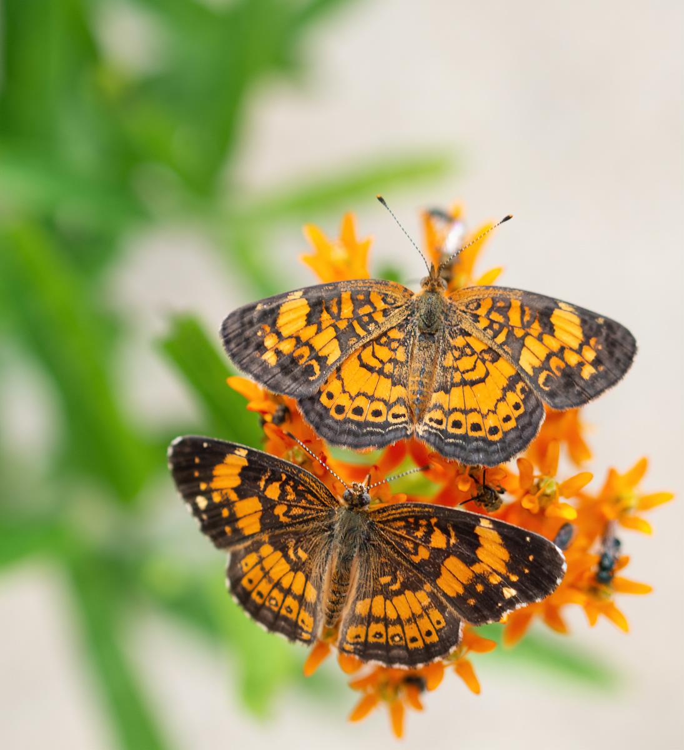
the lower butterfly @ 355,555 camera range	10.3cm.
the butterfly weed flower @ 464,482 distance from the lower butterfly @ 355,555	1.2cm.
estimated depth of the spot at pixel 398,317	10.8cm.
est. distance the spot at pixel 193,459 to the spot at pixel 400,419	1.9cm.
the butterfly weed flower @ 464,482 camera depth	10.1cm.
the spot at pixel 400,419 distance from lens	10.1cm.
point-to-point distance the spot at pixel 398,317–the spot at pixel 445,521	2.2cm.
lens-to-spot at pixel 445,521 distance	9.8cm.
